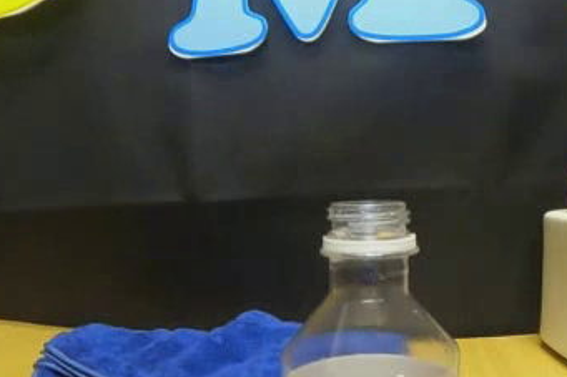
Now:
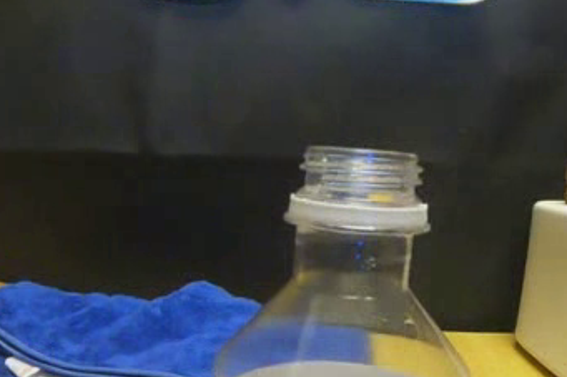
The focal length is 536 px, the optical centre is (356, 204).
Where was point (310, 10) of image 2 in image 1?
[324, 59]
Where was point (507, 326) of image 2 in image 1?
[533, 327]
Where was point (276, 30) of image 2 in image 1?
[296, 80]
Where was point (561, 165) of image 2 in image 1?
[565, 177]
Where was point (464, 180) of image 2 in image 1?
[478, 200]
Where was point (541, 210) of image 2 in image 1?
[549, 219]
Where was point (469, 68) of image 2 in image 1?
[473, 98]
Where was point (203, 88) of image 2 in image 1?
[237, 138]
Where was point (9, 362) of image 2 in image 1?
out of view
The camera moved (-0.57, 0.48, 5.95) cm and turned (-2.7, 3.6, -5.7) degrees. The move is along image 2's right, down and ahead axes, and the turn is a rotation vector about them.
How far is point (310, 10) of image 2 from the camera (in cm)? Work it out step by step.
In image 1: (324, 59)
Lens distortion: too large to triangulate
Depth ~ 48.8 cm
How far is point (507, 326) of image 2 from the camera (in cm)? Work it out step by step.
In image 1: (533, 327)
Lens distortion: too large to triangulate
Depth ~ 54.5 cm
